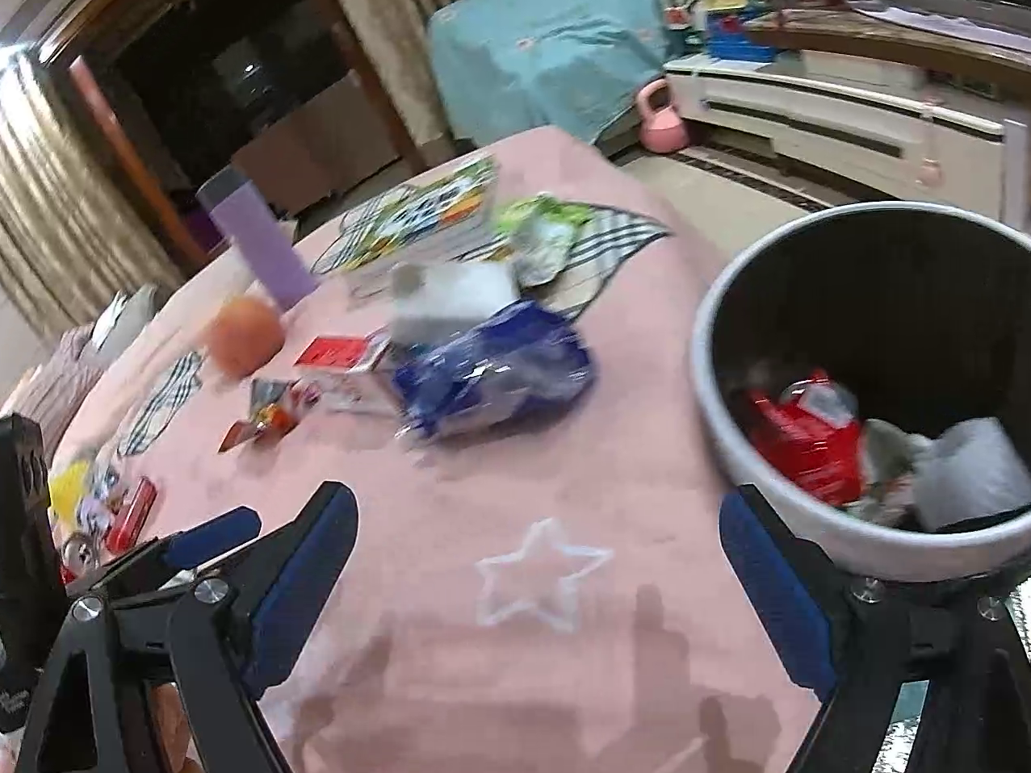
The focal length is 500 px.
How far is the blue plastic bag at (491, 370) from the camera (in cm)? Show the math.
Physical size ≈ 4.9 cm
Edges: (477, 326), (508, 419)
Size in pixels = sqrt((508 - 477)^2 + (419 - 326)^2) = 98 px
Distance from the camera = focal length * physical size / size in pixels = 500 * 4.9 / 98 = 25.0 cm
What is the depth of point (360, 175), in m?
3.552
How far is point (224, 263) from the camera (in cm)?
181.1
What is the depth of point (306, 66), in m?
2.955
